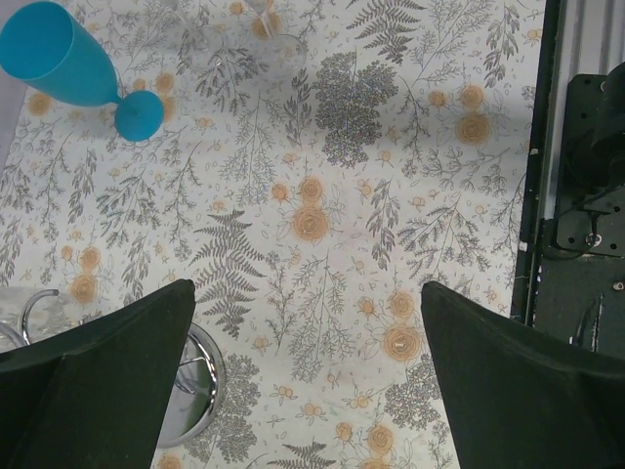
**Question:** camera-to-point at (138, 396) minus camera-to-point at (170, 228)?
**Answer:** Depth difference is -39 centimetres.

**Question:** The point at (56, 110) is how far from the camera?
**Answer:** The depth is 55 centimetres.

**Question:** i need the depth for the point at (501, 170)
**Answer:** 43 centimetres, roughly.

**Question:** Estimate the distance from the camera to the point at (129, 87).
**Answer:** 53 centimetres from the camera.

